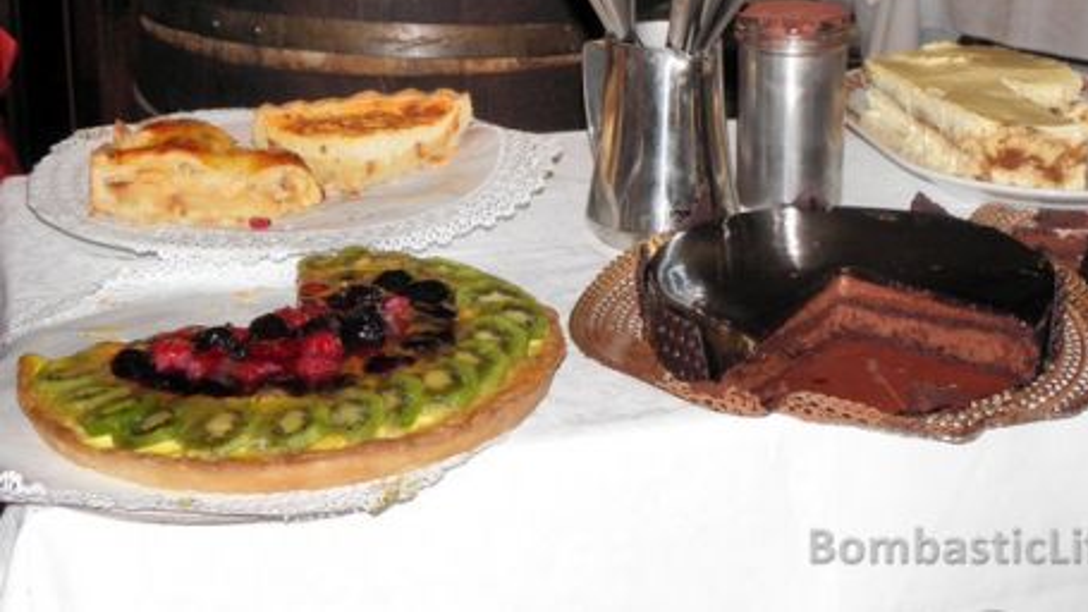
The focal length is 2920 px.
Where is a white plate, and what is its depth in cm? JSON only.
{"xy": [333, 221], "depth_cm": 200.6}
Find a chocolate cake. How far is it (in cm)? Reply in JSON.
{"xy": [850, 309], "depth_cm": 178.5}
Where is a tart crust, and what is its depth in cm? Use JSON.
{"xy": [316, 460], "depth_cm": 165.1}
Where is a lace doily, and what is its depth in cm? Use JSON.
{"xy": [1010, 407], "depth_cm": 173.5}
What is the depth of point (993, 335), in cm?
176.8
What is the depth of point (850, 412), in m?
1.72
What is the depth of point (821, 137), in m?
2.06
